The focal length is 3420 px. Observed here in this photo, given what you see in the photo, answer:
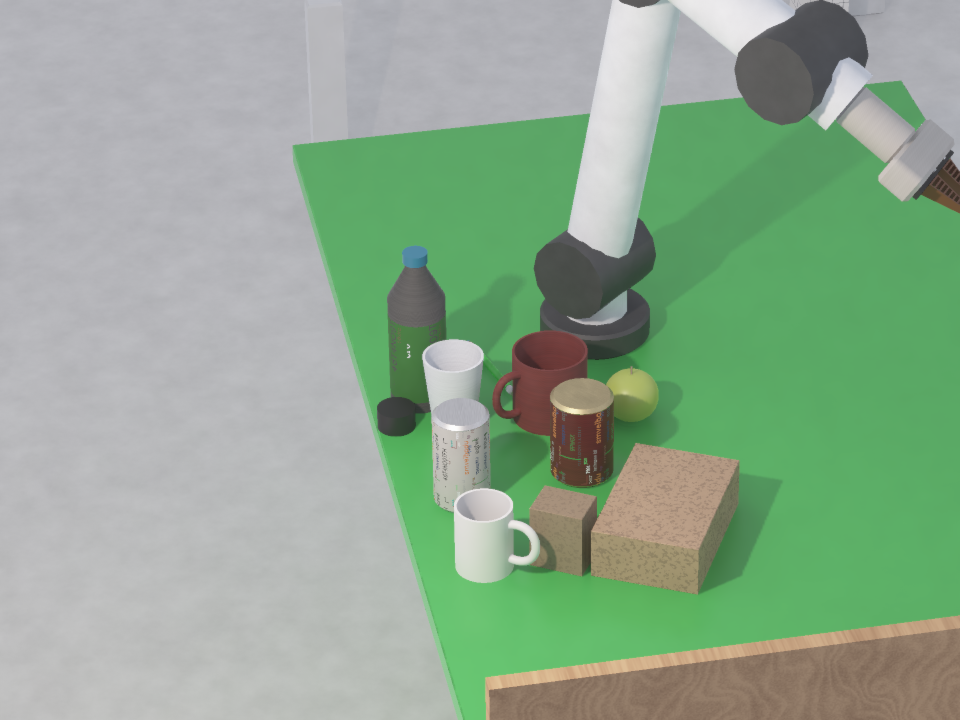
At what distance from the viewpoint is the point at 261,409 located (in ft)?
17.635

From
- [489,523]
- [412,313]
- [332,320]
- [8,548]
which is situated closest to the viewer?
[489,523]

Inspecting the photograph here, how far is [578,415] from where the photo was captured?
393.1cm

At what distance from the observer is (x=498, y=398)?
4.053 meters

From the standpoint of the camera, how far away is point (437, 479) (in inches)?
155.06

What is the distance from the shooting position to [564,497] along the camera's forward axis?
12.590 feet

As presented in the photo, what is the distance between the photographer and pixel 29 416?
536.9 cm

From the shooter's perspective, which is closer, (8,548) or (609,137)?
(609,137)

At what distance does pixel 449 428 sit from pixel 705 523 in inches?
12.29

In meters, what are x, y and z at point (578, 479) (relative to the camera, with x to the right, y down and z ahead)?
(0.115, 0.139, 3.980)

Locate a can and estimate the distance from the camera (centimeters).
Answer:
[460,450], 389.8 centimeters

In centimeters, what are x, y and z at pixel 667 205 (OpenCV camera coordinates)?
(24.9, -20.5, 453.8)

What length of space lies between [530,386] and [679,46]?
2.432 meters

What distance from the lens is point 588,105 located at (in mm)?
6197

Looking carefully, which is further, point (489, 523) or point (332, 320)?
point (332, 320)

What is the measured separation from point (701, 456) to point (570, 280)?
35.5 centimetres

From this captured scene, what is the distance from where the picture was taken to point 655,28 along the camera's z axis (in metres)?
3.956

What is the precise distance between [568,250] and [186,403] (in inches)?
54.07
